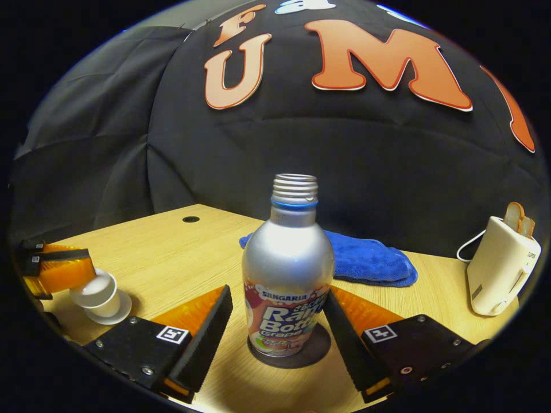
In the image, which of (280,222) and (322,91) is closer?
(280,222)

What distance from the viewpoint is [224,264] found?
0.984 ft

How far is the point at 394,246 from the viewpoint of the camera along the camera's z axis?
34.1 centimetres

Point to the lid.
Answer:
[93, 285]

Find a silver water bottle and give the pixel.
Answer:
(288, 252)

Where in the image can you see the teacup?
(104, 305)

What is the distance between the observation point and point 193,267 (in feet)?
0.91

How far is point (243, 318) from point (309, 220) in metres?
0.18

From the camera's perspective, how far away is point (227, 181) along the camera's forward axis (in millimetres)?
527

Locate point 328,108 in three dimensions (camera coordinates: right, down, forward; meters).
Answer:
(0.105, -0.226, 0.310)

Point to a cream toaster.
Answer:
[501,273]

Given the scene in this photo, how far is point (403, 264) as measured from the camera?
230mm

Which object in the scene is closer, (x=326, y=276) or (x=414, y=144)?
(x=326, y=276)

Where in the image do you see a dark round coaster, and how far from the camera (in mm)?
(317, 347), 133 mm

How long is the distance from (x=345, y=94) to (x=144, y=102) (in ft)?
2.78

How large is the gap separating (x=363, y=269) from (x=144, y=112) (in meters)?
1.01

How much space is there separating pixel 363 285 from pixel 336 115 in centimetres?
35.8

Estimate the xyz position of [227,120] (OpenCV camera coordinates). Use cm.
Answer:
(-13.7, -27.6, 45.5)

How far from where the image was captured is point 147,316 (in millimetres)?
149

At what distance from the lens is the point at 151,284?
21.2 cm

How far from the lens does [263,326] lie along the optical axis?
10.5 cm

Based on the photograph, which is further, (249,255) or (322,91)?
(322,91)
